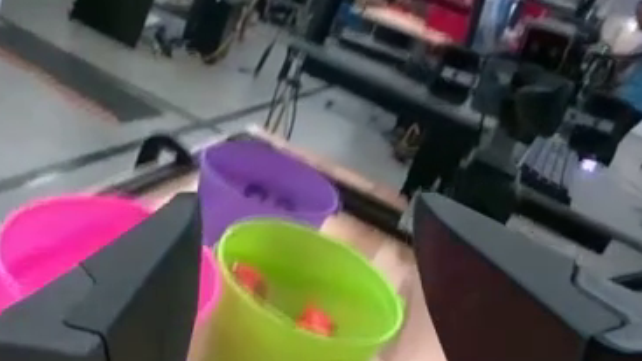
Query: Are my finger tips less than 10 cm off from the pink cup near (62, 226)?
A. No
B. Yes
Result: A. No
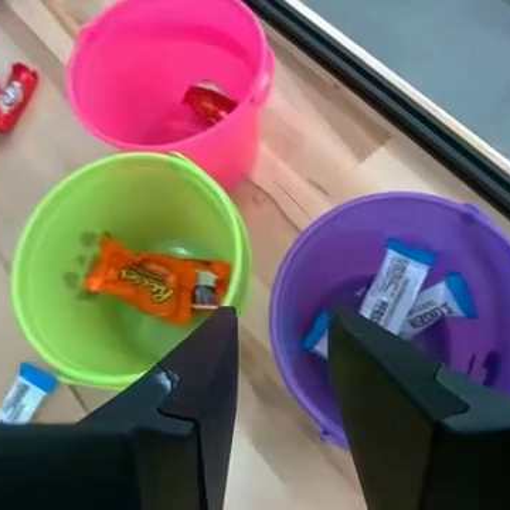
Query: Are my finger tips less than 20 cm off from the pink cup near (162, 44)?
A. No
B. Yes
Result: A. No
